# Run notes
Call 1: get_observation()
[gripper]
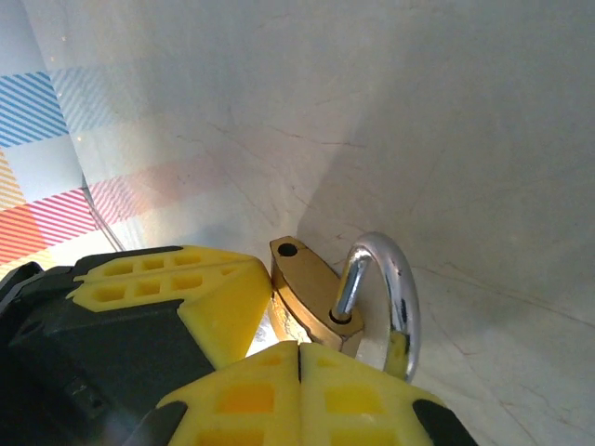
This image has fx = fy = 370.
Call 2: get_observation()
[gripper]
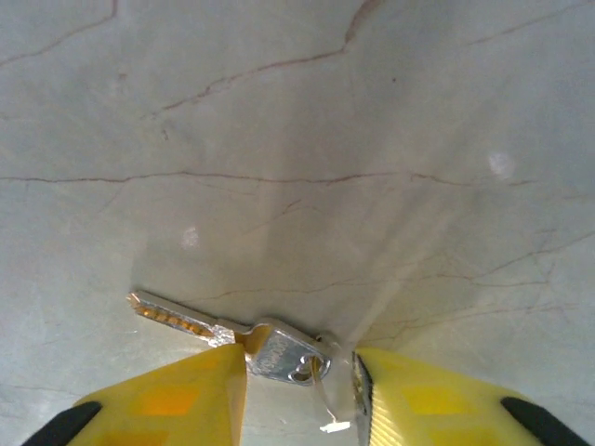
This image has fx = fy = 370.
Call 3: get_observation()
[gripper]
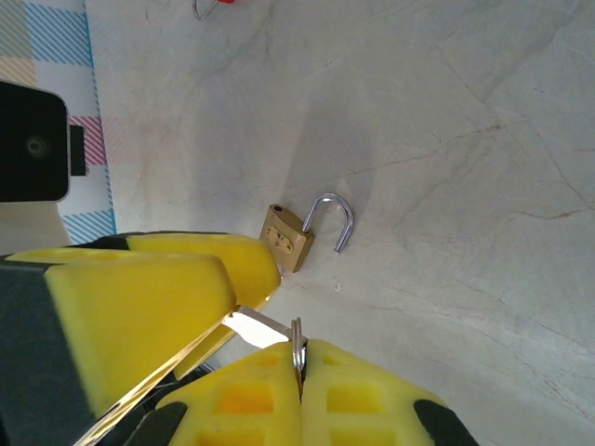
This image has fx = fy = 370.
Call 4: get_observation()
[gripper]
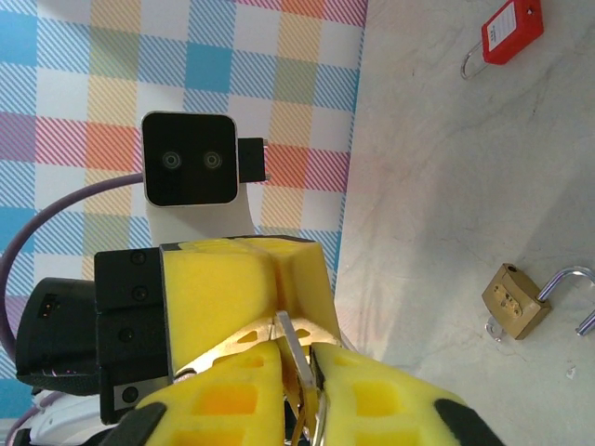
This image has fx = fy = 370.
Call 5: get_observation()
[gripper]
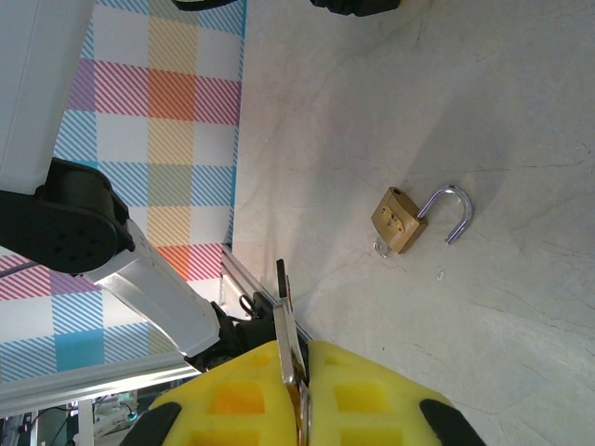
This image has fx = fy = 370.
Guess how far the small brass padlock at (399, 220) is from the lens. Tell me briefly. Roughly 318 mm.
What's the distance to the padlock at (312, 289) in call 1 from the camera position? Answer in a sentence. It's roughly 123 mm from the lens.
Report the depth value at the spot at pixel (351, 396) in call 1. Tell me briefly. Roughly 71 mm from the viewpoint.
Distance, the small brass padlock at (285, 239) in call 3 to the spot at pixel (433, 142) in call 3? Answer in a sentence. That's roughly 138 mm.
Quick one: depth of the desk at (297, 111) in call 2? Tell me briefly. Somewhere near 58 mm.
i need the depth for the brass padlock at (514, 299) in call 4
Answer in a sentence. I'd estimate 285 mm.
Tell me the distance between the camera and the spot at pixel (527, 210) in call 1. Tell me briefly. Maybe 72 mm.
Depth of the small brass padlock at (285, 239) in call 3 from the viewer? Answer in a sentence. I'd estimate 301 mm.
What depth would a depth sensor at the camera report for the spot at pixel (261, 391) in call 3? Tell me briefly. Somewhere near 71 mm.
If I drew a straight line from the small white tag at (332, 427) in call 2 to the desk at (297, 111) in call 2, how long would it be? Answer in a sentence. I'd say 98 mm.
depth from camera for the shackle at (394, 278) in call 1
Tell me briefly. Around 91 mm.
